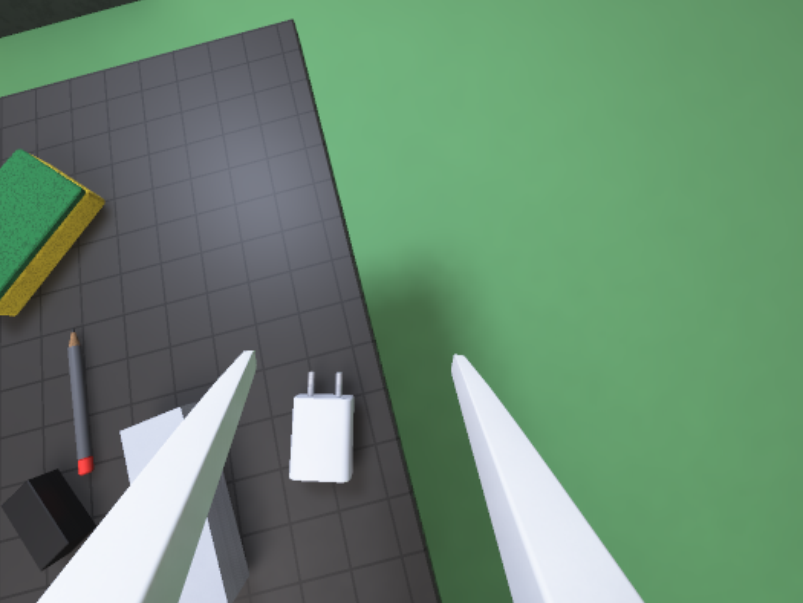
**Is the block near (48, 518) located at the right of the gripper, in this picture? Yes or no?**
No.

**gripper pushed 0.31 m where it points... still short of the sponge near (11, 234)? Yes or no?**
No.

**Looking at the image, is the charger near (321, 435) situated on the gripper's left or right?**
Left.

**Give the sideways, vertical and forward/back distances from the fingertips to the pen near (80, 406).**
Left 0.197 m / down 0.107 m / forward 0.069 m.

**Is the target, the spot at (20, 519), left or right of where the fingers are?**
Left.

**Sideways move to line up with the sponge near (11, 234), please.**
Left 0.259 m.

**How far should I advance the hand so its fingertips are level with the charger near (321, 435)?**
0.039 m.

**wrist view, how much up or down to line the jaws with the spot at (20, 519)?**
Down 0.146 m.

